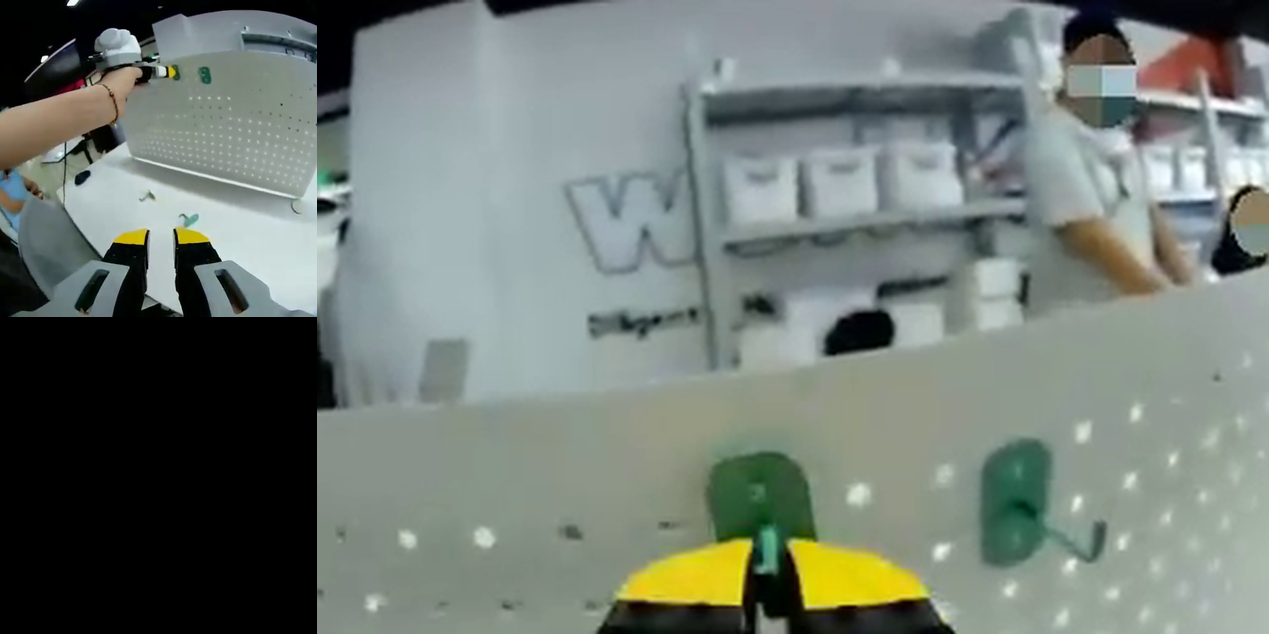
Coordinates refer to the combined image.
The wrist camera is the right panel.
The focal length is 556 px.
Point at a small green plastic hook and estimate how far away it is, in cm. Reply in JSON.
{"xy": [762, 496], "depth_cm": 12.7}
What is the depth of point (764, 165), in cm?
201.2
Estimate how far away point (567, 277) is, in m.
2.50
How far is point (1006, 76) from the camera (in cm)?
226.2
